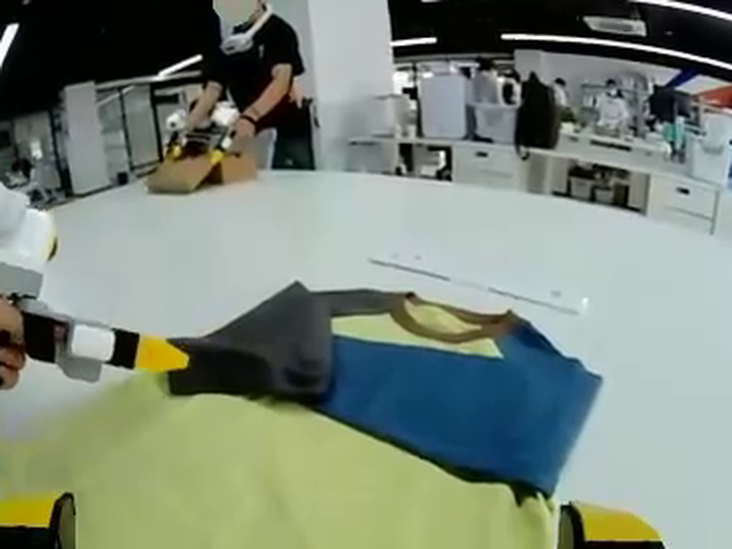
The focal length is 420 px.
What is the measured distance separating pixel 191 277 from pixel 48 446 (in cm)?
34.4

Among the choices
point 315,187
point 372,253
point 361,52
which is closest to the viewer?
point 372,253

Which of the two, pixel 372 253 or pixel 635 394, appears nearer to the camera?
pixel 635 394

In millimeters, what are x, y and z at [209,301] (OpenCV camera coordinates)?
(-187, 31, 482)

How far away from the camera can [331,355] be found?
0.362 meters

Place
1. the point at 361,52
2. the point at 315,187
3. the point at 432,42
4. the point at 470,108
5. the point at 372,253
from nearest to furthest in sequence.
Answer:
the point at 372,253, the point at 315,187, the point at 470,108, the point at 361,52, the point at 432,42

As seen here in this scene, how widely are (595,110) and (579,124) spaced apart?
41.9 cm

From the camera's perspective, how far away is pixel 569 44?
5.166 m

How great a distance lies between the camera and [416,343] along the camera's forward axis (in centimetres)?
38.0

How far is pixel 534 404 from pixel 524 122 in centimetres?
220.6

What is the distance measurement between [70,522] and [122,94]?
609.1 centimetres

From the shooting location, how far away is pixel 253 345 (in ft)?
1.209

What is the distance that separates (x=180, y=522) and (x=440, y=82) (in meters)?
2.553

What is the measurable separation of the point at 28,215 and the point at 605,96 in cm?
620.1

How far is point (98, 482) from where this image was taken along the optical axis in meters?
0.217

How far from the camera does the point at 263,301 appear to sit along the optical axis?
47.8cm

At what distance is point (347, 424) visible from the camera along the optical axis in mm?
285

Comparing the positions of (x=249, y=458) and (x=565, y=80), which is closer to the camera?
(x=249, y=458)

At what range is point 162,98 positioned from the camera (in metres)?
5.060

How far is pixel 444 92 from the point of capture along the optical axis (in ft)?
7.661

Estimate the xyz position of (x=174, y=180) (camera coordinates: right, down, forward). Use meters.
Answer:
(-0.616, -0.320, 1.255)

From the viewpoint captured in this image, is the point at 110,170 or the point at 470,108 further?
the point at 110,170

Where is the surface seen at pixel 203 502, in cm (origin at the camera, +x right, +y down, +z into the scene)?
(-9.5, 13.7, 21.5)
